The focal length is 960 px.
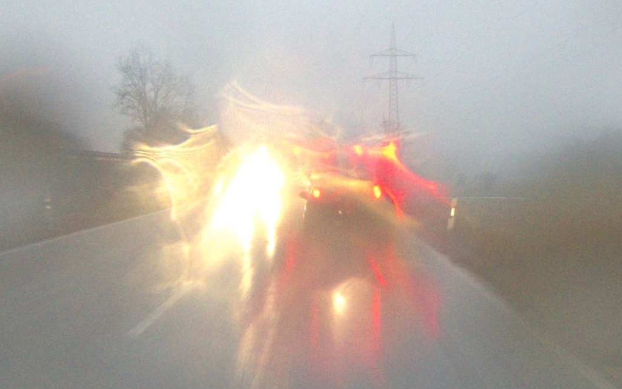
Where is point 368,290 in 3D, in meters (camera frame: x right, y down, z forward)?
(1.04, 1.65, 17.20)

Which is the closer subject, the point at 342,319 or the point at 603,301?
the point at 603,301

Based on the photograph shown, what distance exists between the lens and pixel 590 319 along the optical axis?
31.3 ft

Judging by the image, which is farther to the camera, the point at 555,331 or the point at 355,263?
the point at 355,263

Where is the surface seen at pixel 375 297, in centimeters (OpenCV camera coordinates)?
(117, 177, 1726)

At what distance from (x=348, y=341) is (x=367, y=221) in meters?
2.11

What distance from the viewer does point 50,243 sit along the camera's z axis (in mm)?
22659

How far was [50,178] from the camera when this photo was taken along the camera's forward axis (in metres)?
22.7

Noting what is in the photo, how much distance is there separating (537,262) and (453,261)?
5.91 feet

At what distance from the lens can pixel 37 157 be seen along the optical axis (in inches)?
891

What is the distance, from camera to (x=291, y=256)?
1712 cm

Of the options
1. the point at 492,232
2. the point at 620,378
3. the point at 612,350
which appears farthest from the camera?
the point at 492,232

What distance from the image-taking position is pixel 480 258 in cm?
1647

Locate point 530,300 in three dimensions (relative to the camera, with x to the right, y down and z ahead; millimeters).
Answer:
(2633, 1214, 11376)

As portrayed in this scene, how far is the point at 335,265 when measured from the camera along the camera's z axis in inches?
681

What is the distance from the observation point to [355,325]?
1717cm

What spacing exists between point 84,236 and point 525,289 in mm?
13523

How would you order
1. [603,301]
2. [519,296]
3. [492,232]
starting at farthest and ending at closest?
[492,232] > [519,296] > [603,301]

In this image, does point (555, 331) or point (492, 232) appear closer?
point (555, 331)

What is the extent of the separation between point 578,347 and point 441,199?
47.4ft

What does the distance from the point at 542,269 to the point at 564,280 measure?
4.19 feet

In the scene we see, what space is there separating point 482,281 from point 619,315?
403 cm

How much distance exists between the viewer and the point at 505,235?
18.1 meters
